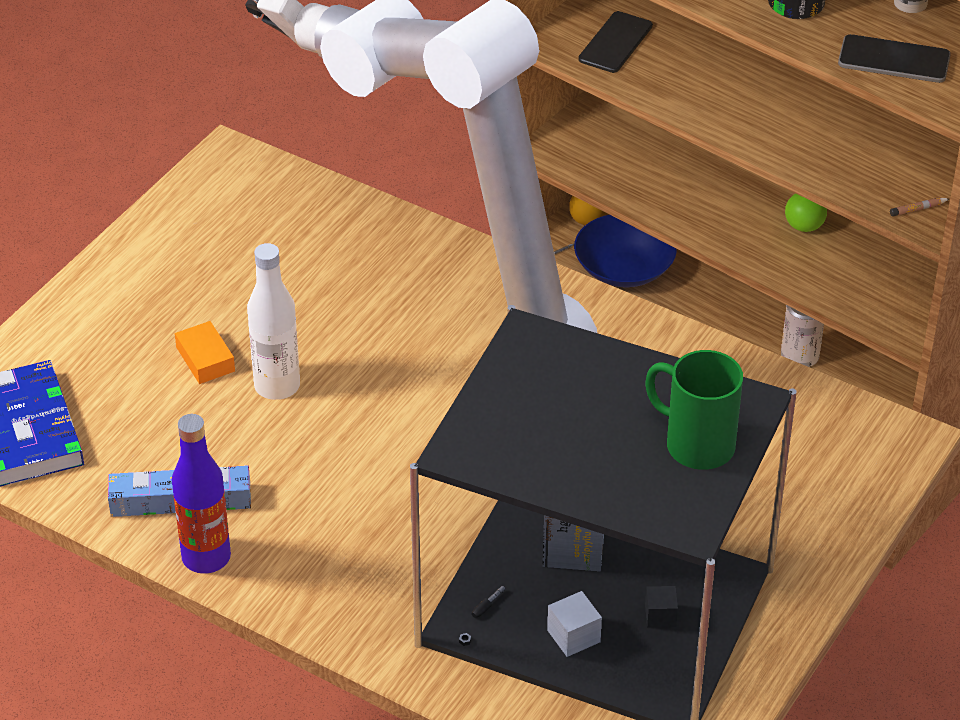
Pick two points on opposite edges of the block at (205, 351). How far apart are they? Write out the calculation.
Physical span: about 5.8 cm
Edge pixels: (186, 363), (223, 341)
Span in the image = sqrt((223 - 186)^2 + (363 - 341)^2) = 43 px
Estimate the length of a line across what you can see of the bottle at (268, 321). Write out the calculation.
Physical span: about 5.8 cm
Edge pixels: (249, 323), (295, 319)
Span in the image = sqrt((295 - 249)^2 + (323 - 319)^2) = 46 px
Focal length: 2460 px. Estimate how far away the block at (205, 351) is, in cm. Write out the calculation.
Distance = focal length * physical span / span in the image = 2460 * 5.8 / 43 = 331.8 cm
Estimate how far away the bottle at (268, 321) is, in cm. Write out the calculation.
Distance = focal length * physical span / span in the image = 2460 * 5.8 / 46 = 310.2 cm
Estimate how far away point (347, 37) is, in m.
2.983
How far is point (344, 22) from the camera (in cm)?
300.7
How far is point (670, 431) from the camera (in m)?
2.667
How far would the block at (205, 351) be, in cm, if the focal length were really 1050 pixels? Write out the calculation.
Distance = focal length * physical span / span in the image = 1050 * 5.8 / 43 = 141.6 cm
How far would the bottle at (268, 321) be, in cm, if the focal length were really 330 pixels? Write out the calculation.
Distance = focal length * physical span / span in the image = 330 * 5.8 / 46 = 41.6 cm
